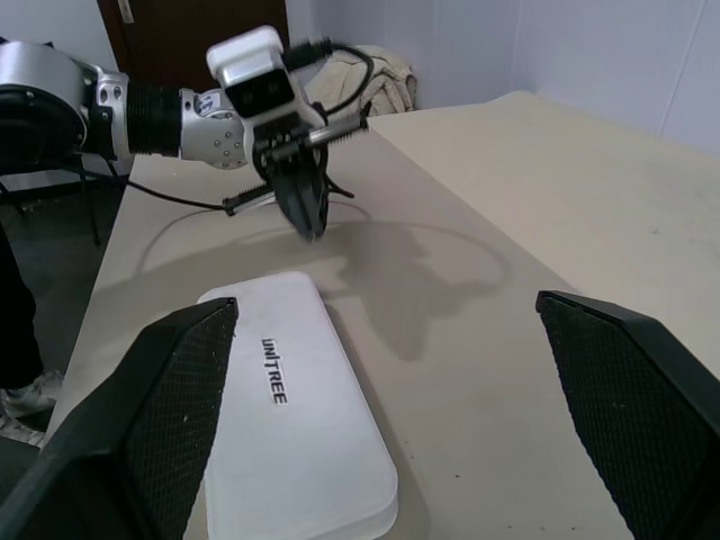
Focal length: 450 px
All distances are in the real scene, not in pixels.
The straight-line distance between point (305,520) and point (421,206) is 13.5 in.
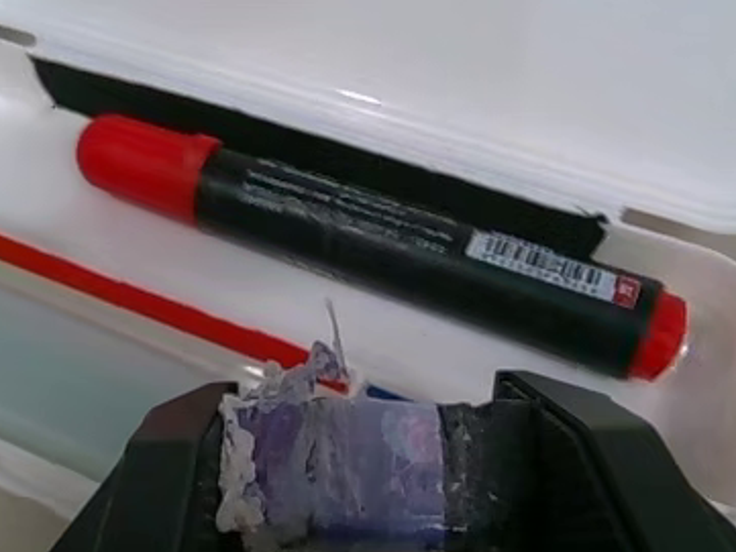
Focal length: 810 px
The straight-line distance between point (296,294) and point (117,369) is 1.5 in.
